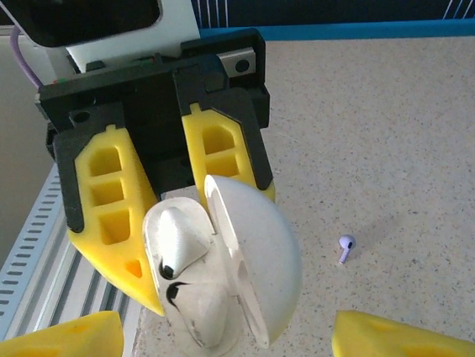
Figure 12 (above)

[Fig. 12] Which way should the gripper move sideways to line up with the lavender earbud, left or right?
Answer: right
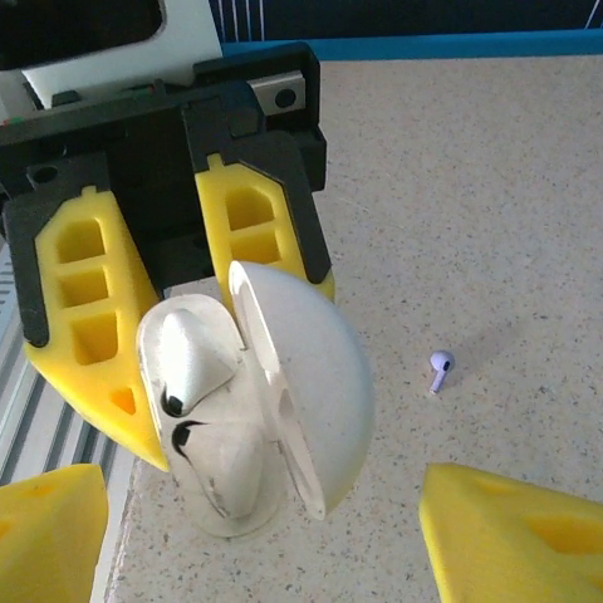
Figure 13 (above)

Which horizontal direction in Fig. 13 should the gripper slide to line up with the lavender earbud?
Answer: right
